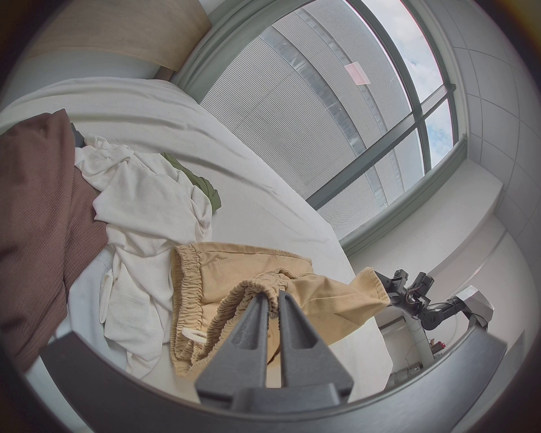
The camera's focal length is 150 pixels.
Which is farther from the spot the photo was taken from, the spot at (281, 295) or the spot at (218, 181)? spot at (218, 181)
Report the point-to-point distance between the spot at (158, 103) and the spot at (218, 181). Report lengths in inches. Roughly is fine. 17
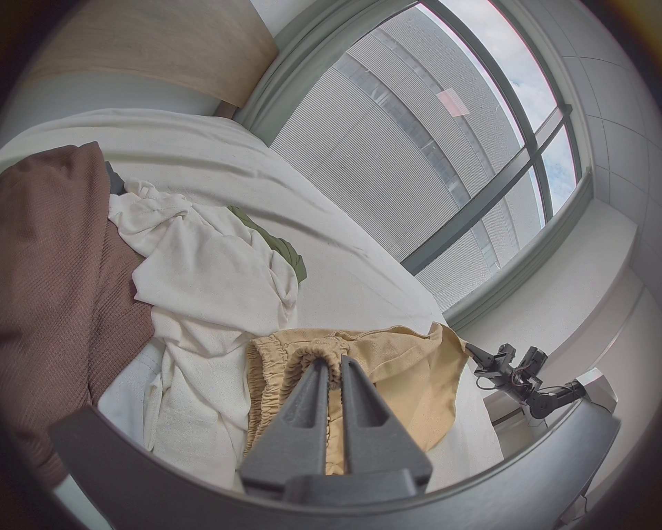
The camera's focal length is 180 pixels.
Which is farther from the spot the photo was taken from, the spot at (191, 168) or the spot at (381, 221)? spot at (381, 221)
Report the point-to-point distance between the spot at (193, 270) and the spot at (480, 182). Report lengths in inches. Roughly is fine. 67
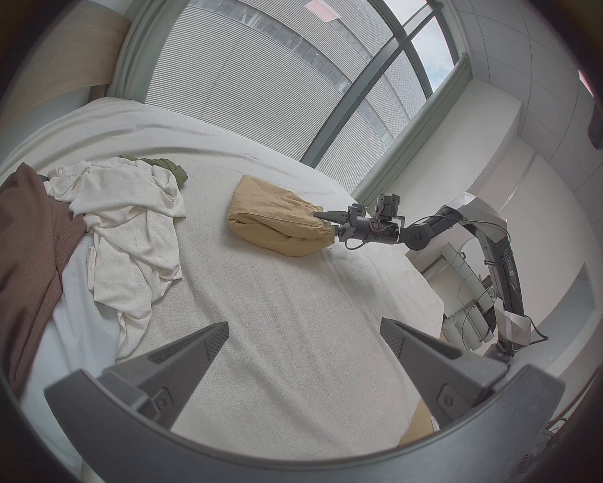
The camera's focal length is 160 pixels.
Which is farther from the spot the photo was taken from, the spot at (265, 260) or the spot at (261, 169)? spot at (261, 169)
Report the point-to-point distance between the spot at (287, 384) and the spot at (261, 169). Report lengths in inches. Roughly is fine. 25
